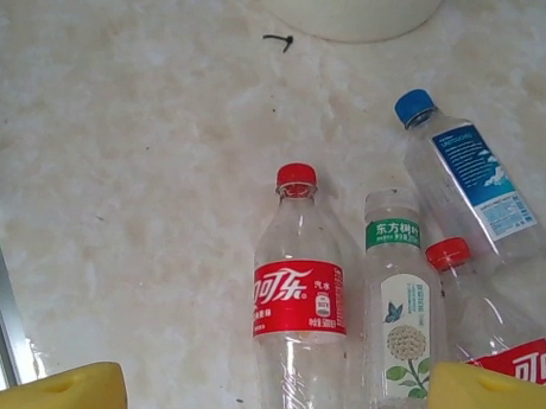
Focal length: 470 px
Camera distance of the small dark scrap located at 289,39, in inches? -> Maybe 18.0 in.
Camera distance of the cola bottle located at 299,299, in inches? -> Maybe 11.5 in.
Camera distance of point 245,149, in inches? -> Maybe 16.0 in.
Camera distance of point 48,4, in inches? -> Maybe 18.5 in.
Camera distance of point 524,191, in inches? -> Maybe 15.9 in.
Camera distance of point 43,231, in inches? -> Maybe 14.5 in.
